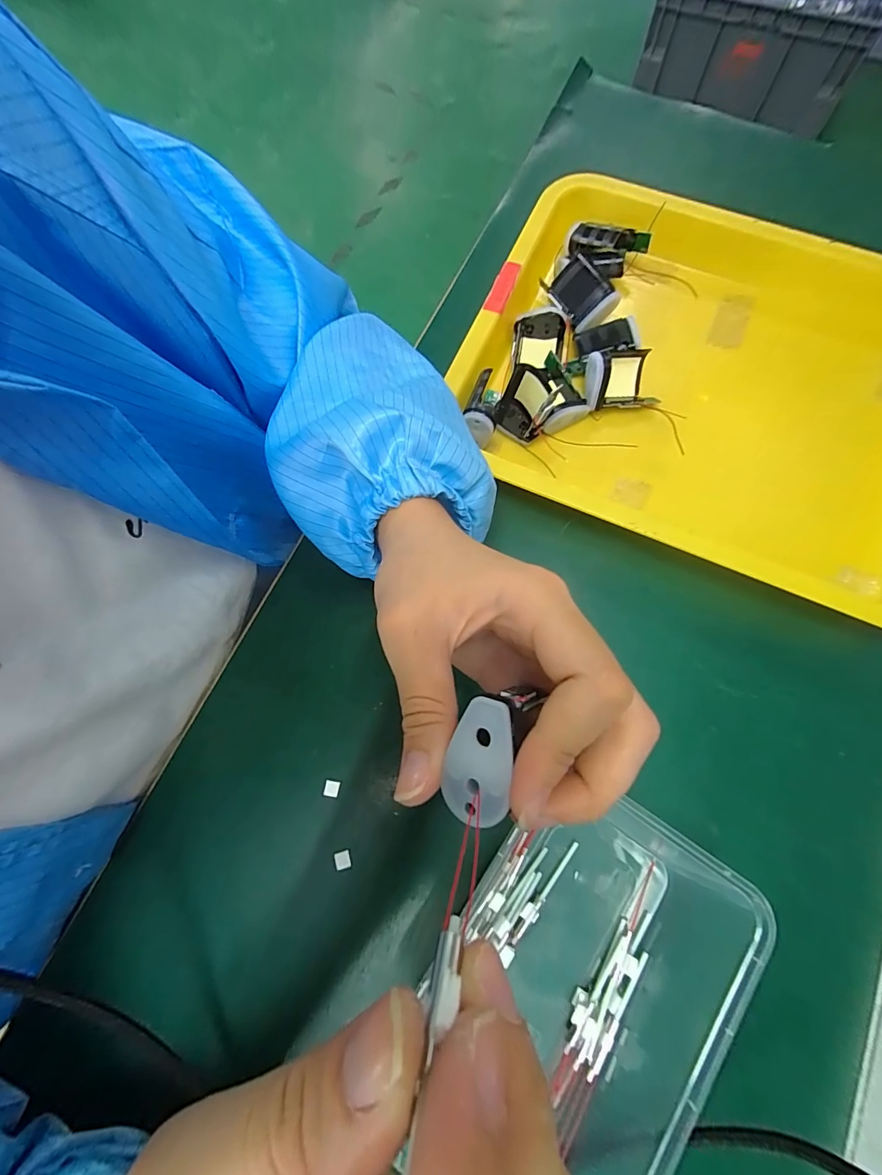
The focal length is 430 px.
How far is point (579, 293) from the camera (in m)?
0.303
